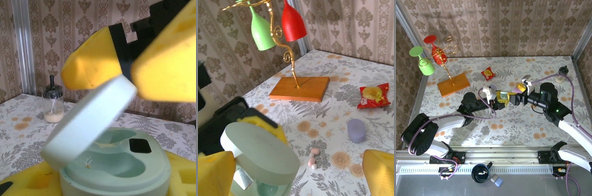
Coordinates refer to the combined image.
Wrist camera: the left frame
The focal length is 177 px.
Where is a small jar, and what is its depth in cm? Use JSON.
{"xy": [52, 104], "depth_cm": 54.4}
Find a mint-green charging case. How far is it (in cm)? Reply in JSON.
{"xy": [123, 168], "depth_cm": 5.9}
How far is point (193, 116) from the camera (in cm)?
66.9
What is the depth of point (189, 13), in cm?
7.5
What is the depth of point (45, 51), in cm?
72.8
